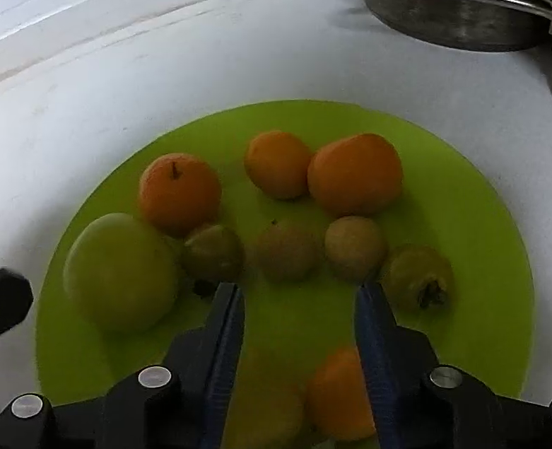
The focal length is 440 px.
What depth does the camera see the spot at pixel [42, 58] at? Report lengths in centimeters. 37.7 centimeters, roughly.
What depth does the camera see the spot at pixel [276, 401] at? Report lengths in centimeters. 13.1 centimeters, roughly.
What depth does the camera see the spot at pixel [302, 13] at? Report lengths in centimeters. 34.0 centimeters, roughly.
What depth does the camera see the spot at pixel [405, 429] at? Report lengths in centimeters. 7.1 centimeters, roughly.
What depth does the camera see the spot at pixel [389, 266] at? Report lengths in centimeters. 16.1 centimeters, roughly.
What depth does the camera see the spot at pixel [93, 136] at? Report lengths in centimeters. 28.6 centimeters, roughly.
